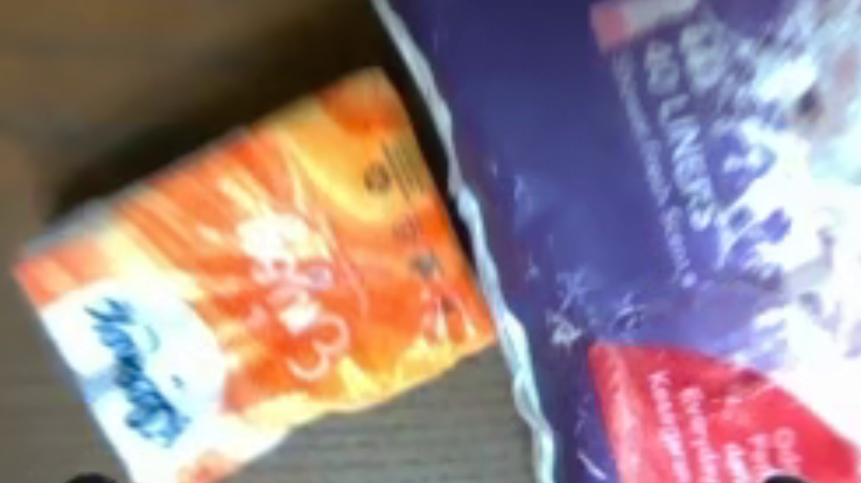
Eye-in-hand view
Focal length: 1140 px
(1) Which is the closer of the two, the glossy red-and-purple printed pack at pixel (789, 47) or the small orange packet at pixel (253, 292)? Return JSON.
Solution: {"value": "glossy red-and-purple printed pack"}
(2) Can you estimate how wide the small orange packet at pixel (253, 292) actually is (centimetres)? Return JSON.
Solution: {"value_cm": 6.9}
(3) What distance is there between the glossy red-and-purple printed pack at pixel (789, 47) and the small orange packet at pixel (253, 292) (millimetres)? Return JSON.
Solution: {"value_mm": 97}
